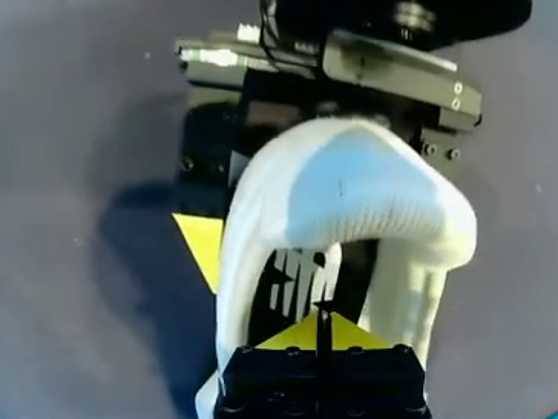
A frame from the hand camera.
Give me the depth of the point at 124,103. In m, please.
Roughly 0.162 metres
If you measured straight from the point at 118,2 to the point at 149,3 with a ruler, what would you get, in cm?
Roughly 2.3 centimetres
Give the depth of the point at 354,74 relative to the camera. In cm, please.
Roughly 10.8 centimetres
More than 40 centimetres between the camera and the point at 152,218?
No
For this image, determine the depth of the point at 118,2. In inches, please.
Roughly 6.0 inches
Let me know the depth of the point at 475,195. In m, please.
Roughly 0.179 metres
